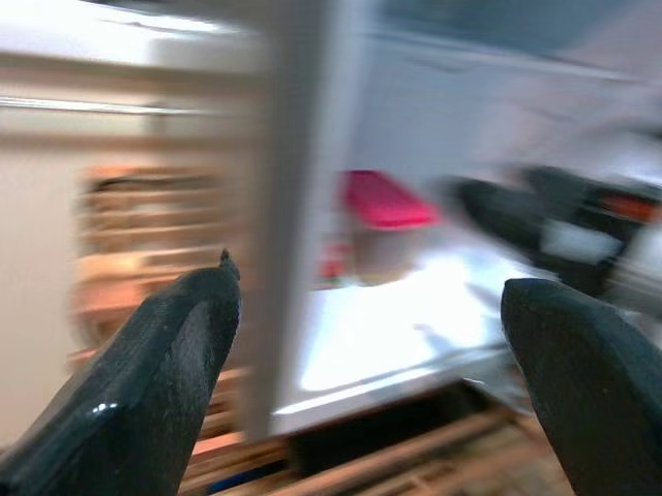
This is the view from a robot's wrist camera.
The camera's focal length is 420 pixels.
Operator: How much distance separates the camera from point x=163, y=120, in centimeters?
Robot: The camera is 51.5 cm from point x=163, y=120.
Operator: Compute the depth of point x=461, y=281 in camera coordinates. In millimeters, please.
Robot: Close to 366 mm.
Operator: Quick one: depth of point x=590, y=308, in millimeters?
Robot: It's about 75 mm away.
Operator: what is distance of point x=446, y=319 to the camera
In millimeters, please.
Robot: Roughly 320 mm.
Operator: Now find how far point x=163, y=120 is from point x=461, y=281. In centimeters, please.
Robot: About 40.4 cm, straight-line.
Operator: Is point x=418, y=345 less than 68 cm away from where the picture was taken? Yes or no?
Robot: Yes.
